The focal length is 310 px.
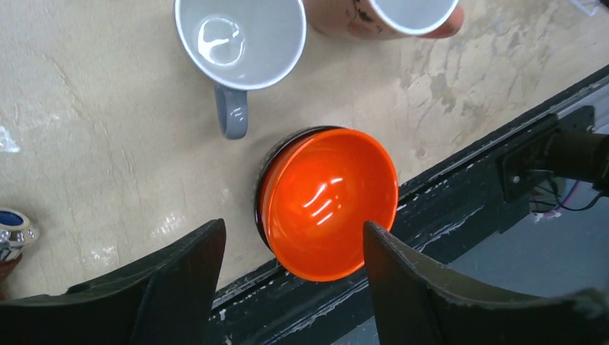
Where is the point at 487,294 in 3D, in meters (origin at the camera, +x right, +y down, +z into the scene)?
(0.037, 0.025, 0.063)

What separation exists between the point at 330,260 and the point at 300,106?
134mm

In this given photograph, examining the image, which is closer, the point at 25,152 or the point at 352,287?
the point at 25,152

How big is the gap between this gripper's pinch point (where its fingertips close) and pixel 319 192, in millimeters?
105

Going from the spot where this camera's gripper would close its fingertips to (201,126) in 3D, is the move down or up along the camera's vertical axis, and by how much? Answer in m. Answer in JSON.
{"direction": "up", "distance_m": 0.062}

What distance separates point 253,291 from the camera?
0.296 metres

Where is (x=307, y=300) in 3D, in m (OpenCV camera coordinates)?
(-0.002, 0.132, 0.321)

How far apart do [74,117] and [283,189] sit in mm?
151

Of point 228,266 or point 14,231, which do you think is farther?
point 228,266

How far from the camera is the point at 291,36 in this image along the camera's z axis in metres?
0.178

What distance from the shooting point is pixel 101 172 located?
0.735 ft

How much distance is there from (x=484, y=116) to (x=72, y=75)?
1.347ft

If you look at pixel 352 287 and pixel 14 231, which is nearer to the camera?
pixel 14 231

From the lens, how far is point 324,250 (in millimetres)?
249

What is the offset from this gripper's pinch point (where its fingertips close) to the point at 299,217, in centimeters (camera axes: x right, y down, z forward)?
(0.0, 1.1, 10.1)

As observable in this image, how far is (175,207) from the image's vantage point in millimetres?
251

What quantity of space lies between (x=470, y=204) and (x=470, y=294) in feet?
1.215

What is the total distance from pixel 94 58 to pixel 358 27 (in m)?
0.179

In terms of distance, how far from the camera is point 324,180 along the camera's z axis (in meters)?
0.249

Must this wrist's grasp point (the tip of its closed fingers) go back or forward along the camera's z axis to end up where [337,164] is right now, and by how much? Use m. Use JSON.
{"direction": "forward", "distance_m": 0.095}

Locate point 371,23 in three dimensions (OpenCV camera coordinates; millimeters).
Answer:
(38, -91, 187)

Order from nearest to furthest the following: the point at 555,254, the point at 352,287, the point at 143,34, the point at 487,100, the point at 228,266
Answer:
the point at 143,34 → the point at 228,266 → the point at 352,287 → the point at 487,100 → the point at 555,254

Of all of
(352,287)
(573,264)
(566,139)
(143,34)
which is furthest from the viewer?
(573,264)

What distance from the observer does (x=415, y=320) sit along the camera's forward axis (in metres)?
0.076

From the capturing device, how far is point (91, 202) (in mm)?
225

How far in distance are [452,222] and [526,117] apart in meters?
0.176

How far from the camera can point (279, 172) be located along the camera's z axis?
0.191 meters
